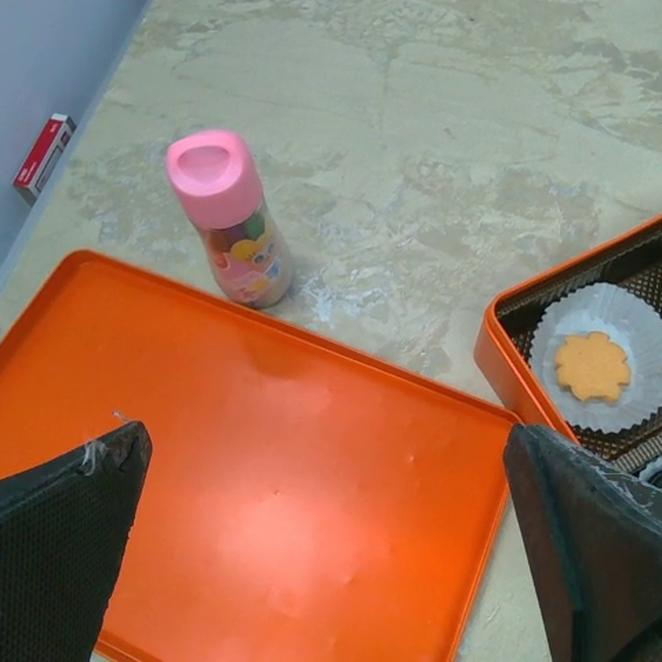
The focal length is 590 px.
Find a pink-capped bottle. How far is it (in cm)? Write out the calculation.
Location: (214, 179)
Edges: (198, 234), (266, 205)
Size in pixels = sqrt((266 - 198)^2 + (234 - 205)^2) = 74 px
True size ≈ 3.8 cm
Depth = focal length * true size / size in pixels = 590 * 3.8 / 74 = 30.3 cm
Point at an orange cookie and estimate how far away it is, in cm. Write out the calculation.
Location: (592, 359)
Edges: (557, 366), (629, 366)
Size in pixels = 629 - 557 = 72 px
True size ≈ 4.1 cm
Depth = focal length * true size / size in pixels = 590 * 4.1 / 72 = 33.6 cm
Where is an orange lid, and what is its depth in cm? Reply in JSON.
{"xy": [324, 502], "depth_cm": 33.5}
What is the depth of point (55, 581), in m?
0.10
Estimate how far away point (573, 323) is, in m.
0.35
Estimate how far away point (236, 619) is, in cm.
31.2
